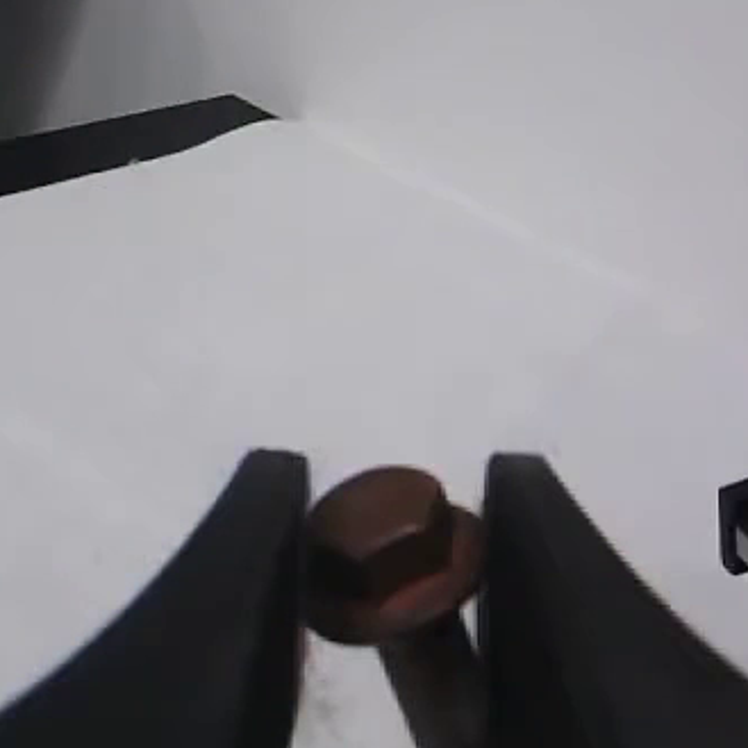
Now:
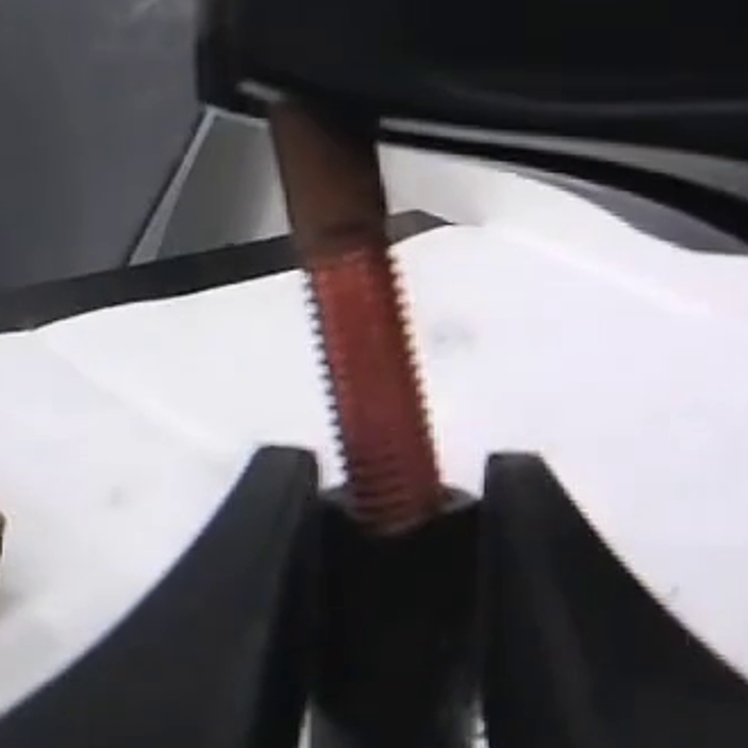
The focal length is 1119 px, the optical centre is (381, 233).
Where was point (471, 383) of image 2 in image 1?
[285, 326]
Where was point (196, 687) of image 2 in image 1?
on the gripper
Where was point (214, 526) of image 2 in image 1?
on the gripper
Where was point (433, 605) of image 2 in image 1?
moved
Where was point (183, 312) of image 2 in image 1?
out of view
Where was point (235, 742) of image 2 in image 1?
on the gripper
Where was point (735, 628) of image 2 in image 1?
hidden
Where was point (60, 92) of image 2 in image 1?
out of view
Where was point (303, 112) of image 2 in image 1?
moved
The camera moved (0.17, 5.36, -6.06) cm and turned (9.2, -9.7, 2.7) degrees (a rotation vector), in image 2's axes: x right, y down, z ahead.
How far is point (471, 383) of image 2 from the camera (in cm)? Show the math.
In image 1: (285, 326)
Lens distortion: small
With the camera's turn undone = (285, 326) rotated by (-9.2, 9.7, -2.7) degrees = (484, 511)
Parallax in y = 511 - 383 = 128 px
Pixels from centre = 511 - 233 = 278 px
Depth = (focal length · move down - pixels from centre · move ahead) / parallax = (1119 · 5.36 - 278 · (-6.06)) / 128 = (5997.84 - (-1684.68)) / 128 = 7682.52 / 128 = 60.0 cm
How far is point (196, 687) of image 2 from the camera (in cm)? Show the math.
In image 1: it moves with the camera, so can't triangulate
Depth by eye ≈ 7.3 cm
